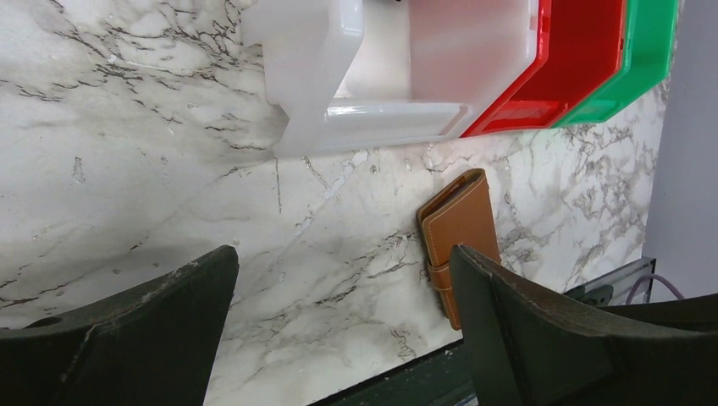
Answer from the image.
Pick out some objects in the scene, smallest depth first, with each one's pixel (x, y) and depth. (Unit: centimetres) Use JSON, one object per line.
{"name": "white plastic bin", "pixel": [346, 74], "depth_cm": 20.6}
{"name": "red plastic bin", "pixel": [581, 42], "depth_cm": 26.2}
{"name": "brown leather wallet", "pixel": [461, 213], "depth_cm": 26.4}
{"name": "green plastic bin", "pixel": [650, 24], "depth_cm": 31.2}

